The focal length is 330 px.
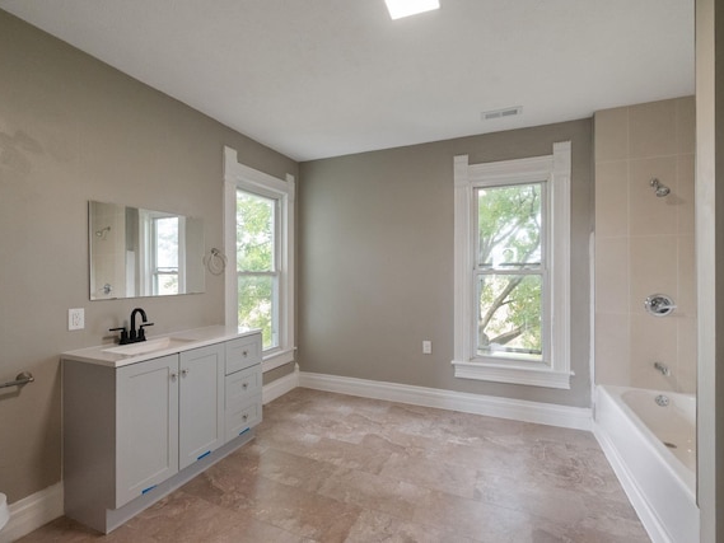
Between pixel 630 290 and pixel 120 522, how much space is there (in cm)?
364

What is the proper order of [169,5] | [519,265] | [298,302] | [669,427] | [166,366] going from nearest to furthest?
[169,5], [166,366], [669,427], [519,265], [298,302]

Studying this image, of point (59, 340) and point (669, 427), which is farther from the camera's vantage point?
point (669, 427)

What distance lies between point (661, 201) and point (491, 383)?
201cm

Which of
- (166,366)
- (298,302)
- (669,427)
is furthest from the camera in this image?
(298,302)

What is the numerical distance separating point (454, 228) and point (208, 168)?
2270mm

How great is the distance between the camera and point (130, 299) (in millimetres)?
2199

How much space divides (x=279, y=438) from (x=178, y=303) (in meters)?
1.33

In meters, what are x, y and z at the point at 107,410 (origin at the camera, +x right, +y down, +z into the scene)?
(-1.29, 0.70, 1.69)

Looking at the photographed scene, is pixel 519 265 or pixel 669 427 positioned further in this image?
pixel 519 265

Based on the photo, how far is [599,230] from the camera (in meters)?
2.55

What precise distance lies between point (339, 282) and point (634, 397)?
2.77 metres

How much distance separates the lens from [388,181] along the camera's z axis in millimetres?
3448

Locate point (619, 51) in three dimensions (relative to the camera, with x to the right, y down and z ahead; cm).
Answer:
(151, -129, 186)

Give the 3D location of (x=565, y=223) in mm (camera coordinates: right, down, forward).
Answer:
(1772, -419, 2774)

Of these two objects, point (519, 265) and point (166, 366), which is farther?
point (519, 265)

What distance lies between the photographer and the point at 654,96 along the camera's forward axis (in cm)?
233

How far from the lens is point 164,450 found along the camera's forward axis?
6.23 feet

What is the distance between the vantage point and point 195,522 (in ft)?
5.80

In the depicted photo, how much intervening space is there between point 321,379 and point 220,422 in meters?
1.57

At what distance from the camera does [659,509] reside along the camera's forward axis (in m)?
1.54

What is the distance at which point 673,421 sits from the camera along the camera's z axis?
2.26 meters

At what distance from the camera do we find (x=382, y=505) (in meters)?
1.86
